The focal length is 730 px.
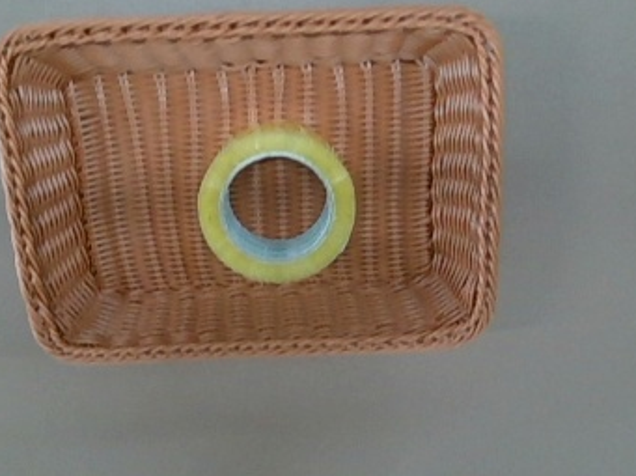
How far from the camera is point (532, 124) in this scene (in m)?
0.565

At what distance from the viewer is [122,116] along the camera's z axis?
53.5 cm

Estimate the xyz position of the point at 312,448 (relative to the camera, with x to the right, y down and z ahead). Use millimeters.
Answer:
(-5, 184, 630)

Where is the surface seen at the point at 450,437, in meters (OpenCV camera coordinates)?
(0.115, 0.175, 0.635)

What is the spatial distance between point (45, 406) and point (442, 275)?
1.148 ft

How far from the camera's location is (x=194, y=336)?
1.766 feet

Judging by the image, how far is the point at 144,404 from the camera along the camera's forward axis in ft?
1.993

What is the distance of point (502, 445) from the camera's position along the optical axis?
2.101ft

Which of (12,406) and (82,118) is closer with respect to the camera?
(82,118)

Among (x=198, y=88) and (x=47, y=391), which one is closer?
(x=198, y=88)

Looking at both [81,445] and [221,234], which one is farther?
[81,445]

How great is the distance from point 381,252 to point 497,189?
0.363ft

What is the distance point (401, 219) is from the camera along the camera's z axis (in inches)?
22.57

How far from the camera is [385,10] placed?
1.562 feet

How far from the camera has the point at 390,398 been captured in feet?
2.037

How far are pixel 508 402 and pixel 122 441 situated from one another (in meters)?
0.335

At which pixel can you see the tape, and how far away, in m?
(276,260), 0.527 m

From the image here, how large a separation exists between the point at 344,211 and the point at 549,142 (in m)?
0.177
